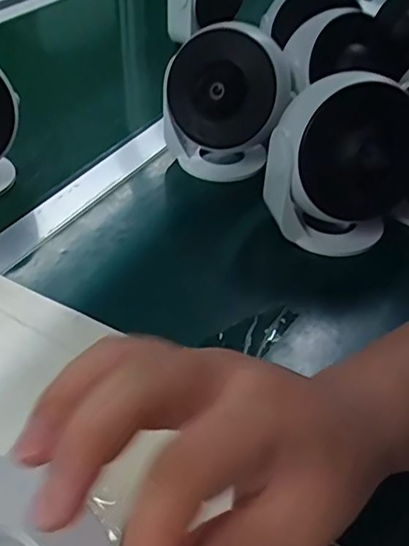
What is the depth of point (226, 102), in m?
0.511
